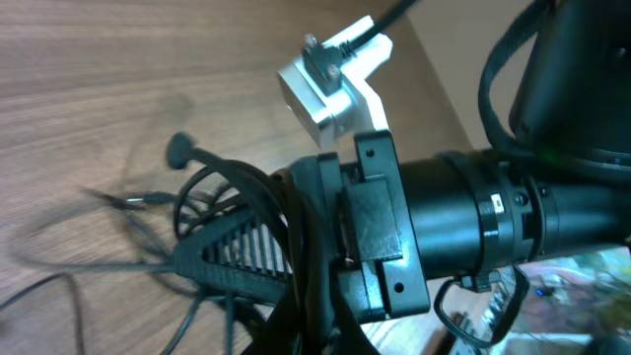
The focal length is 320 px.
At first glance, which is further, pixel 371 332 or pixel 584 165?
pixel 371 332

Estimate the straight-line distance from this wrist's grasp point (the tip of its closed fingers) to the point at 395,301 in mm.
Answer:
30

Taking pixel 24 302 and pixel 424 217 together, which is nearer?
pixel 424 217

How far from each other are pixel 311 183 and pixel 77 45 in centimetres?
31.7

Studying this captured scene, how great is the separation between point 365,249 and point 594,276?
2.61 m

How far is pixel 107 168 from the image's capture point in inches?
11.47

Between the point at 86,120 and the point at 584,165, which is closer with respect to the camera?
the point at 584,165

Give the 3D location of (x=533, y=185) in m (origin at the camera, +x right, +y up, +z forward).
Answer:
(0.089, -0.003, 0.130)

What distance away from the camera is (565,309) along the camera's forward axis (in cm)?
212.1

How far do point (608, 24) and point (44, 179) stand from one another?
35.1cm

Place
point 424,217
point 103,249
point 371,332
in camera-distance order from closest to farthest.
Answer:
1. point 424,217
2. point 103,249
3. point 371,332

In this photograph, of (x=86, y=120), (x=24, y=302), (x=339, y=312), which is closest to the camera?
(x=339, y=312)

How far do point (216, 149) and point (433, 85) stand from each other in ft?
2.03

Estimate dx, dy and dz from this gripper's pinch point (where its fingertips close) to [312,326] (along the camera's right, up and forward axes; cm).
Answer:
(0.0, 0.2, -2.6)

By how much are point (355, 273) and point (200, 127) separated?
30.3 cm

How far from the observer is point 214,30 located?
416 mm

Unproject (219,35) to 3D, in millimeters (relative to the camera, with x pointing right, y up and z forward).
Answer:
(-127, 187, 418)

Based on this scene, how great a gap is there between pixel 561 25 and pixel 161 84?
0.36 metres

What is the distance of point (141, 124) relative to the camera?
0.32m

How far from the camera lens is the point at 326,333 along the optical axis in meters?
0.06

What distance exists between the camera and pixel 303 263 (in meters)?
0.09

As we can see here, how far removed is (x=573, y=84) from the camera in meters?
0.10

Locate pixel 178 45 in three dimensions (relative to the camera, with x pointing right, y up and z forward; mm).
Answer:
(-163, 157, 377)

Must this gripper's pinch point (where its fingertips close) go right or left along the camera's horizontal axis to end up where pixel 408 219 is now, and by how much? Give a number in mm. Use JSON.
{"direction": "right", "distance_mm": 34}

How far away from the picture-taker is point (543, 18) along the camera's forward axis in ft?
0.34

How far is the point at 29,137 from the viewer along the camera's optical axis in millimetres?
262

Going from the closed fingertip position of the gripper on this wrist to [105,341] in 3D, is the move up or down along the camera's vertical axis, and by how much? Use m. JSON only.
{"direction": "down", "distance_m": 0.096}
